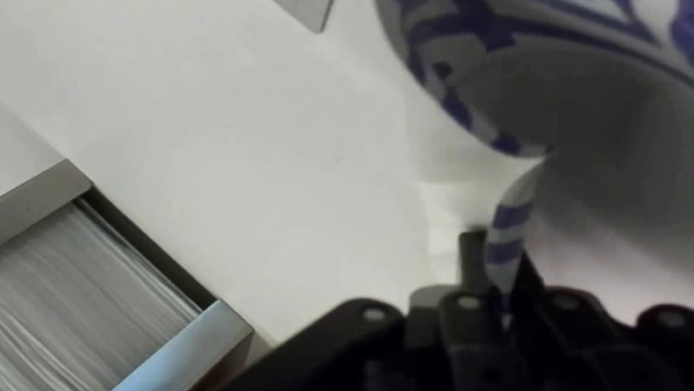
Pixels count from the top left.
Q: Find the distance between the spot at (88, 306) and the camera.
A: 0.314 metres
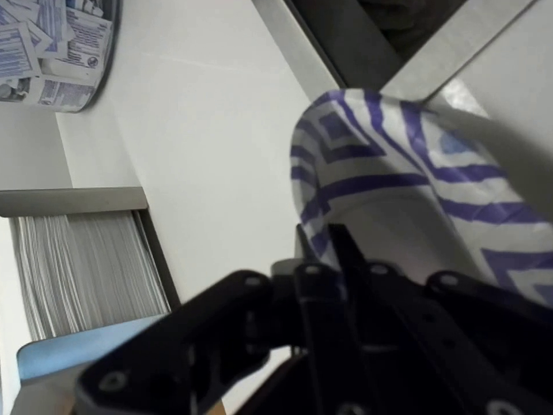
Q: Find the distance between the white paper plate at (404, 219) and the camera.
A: 0.170 metres
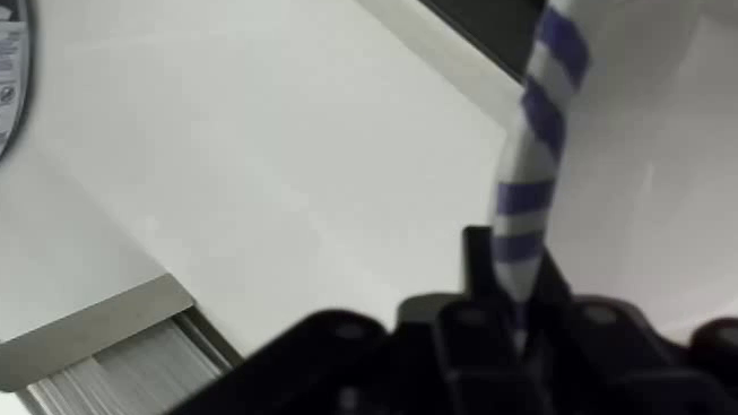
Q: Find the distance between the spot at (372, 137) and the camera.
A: 0.338 metres
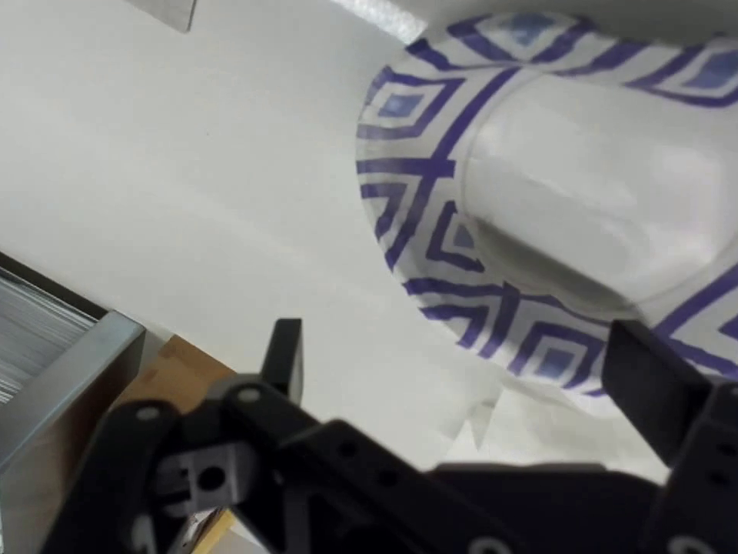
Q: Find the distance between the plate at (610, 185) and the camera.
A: 0.214 metres
